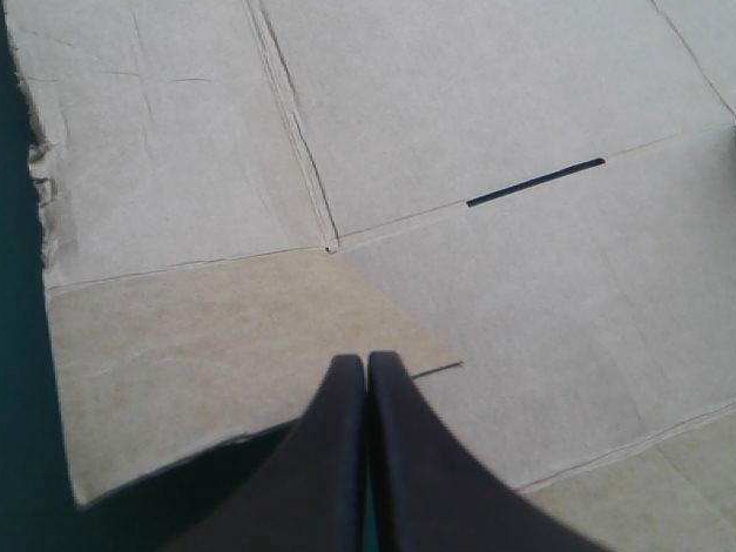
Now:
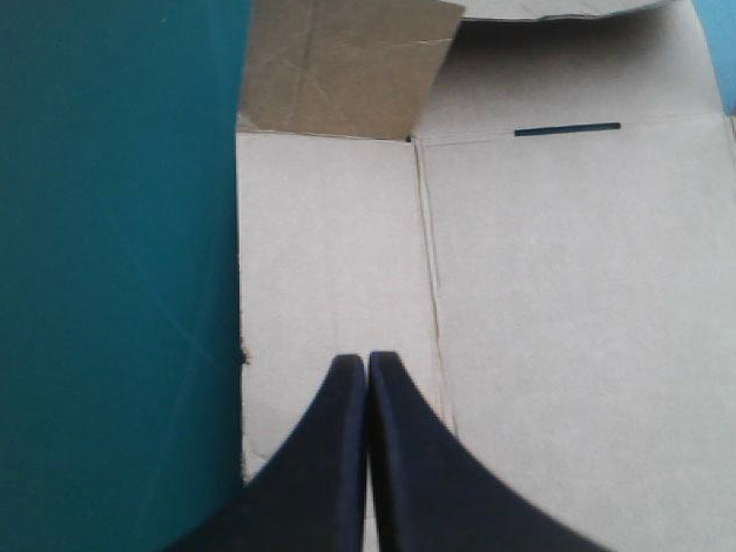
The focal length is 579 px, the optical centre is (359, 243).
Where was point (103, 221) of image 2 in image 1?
out of view
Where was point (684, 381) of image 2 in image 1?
out of view
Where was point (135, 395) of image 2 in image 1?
out of view
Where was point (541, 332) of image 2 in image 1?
out of view
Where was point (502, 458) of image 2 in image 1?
[314, 13]
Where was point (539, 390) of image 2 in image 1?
out of view
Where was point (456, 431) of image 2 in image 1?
[260, 2]
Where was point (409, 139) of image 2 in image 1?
out of view
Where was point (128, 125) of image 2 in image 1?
out of view
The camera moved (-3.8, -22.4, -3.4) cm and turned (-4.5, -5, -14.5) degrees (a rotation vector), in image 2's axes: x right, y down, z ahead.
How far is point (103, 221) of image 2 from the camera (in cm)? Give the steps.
In image 1: out of view, so can't triangulate
Depth: about 31.8 cm
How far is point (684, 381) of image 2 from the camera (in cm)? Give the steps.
In image 1: out of view, so can't triangulate
Depth: about 28.8 cm
